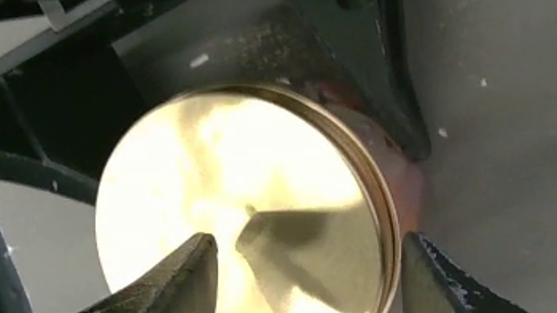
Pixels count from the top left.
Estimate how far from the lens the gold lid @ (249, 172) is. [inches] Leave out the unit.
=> 6.0
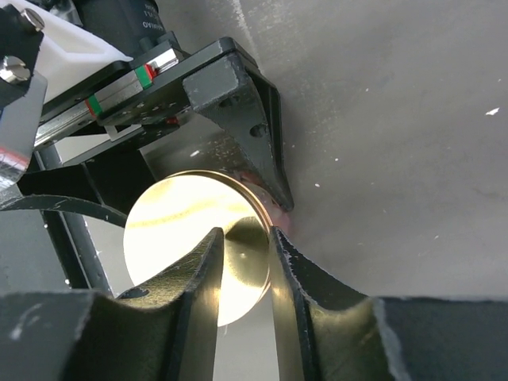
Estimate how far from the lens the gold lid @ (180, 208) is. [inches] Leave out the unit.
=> 6.3
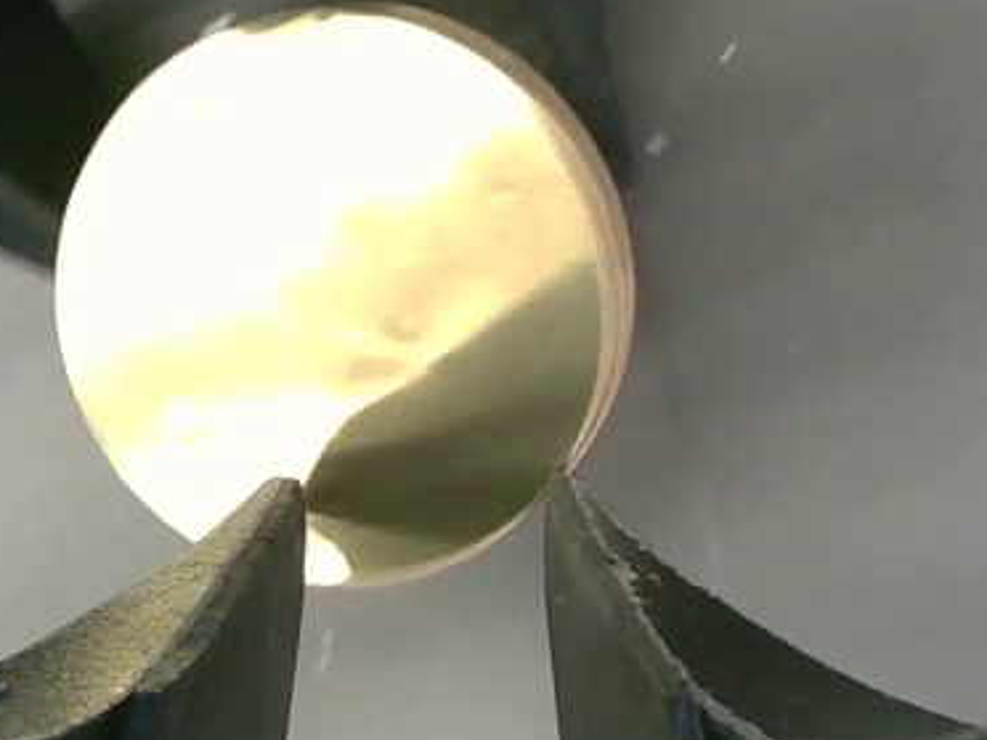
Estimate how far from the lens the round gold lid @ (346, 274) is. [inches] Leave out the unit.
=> 5.6
